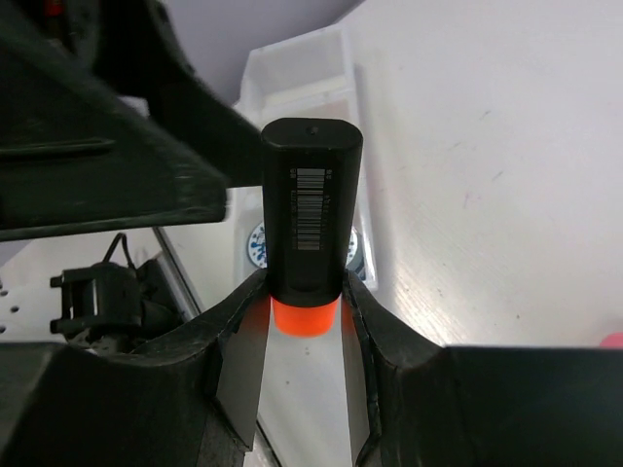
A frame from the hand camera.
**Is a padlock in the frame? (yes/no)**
No

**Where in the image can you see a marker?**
(310, 195)

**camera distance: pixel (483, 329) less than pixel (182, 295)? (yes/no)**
Yes

